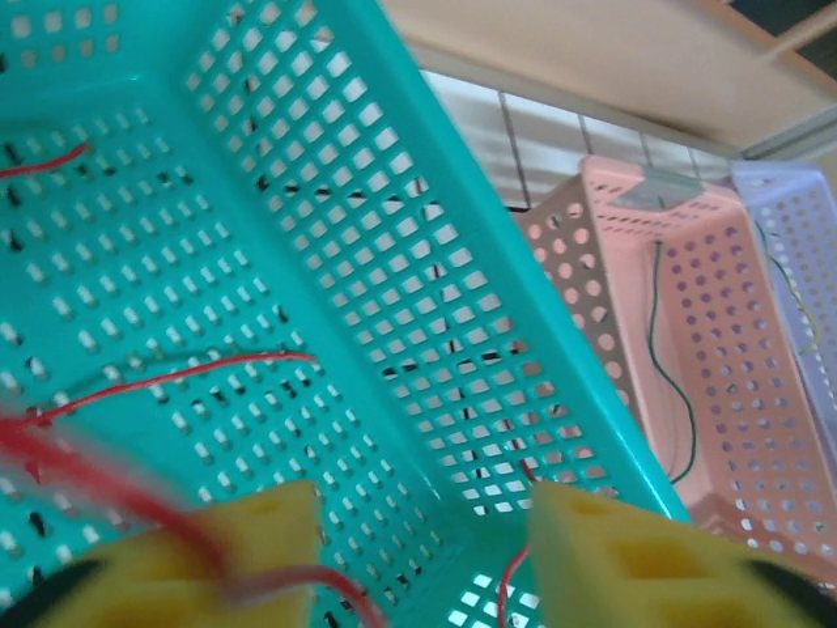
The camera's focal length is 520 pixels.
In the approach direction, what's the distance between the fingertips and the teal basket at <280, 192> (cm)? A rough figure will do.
16cm

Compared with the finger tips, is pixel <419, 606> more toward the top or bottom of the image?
Bottom

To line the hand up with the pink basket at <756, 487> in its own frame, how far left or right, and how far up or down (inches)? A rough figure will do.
Right 10in, down 9in

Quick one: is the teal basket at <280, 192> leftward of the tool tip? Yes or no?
Yes

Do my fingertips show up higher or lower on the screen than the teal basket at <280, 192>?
Lower

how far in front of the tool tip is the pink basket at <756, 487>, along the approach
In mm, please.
227mm

